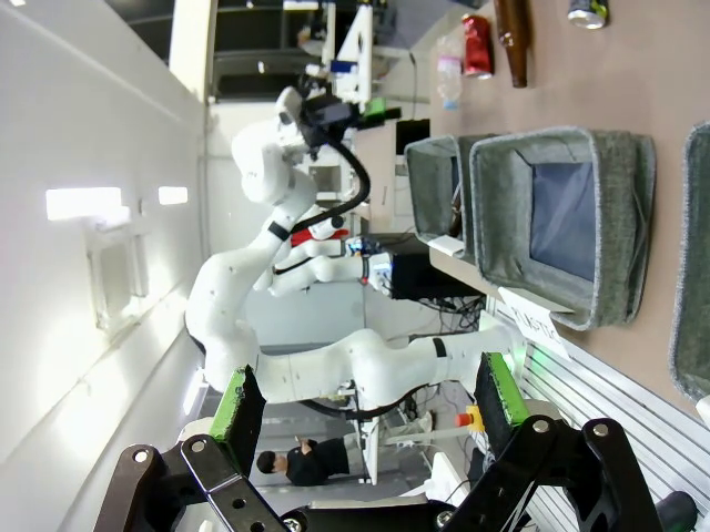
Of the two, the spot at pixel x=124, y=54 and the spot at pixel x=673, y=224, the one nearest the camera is the spot at pixel x=673, y=224.
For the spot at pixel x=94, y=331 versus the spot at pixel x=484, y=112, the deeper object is the spot at pixel x=94, y=331.
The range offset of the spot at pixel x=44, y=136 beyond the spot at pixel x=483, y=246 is 4 ft.
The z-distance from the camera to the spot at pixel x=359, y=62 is 6 ft.
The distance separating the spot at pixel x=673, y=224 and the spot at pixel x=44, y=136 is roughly 9 ft.
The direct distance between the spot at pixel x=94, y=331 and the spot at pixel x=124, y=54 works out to 7 ft.
